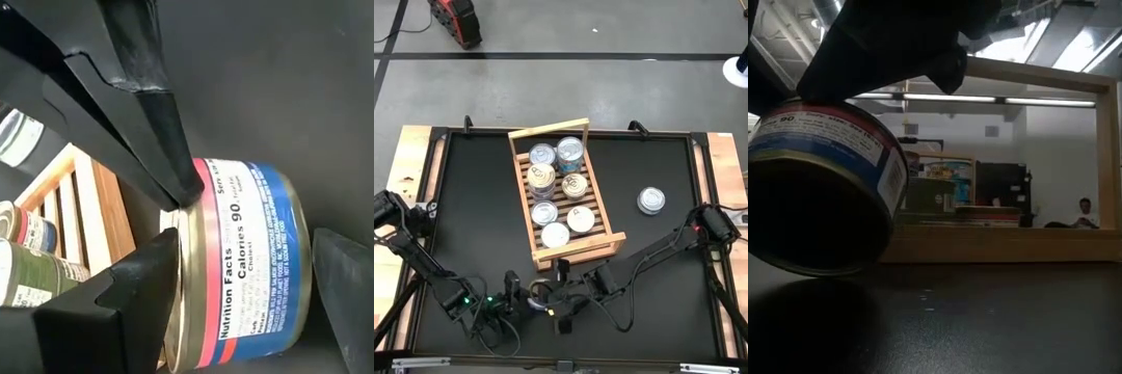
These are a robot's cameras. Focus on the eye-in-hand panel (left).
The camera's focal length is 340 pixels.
how far left right up down to get on the blue-and-red labelled round tin seen at (x=251, y=264)
Give it in meters.
Answer:
Right: 0.002 m, down: 0.000 m
How far does the blue-and-red labelled round tin seen at (x=251, y=264) lie from the point of view of this shot in meters?
Answer:
0.101 m
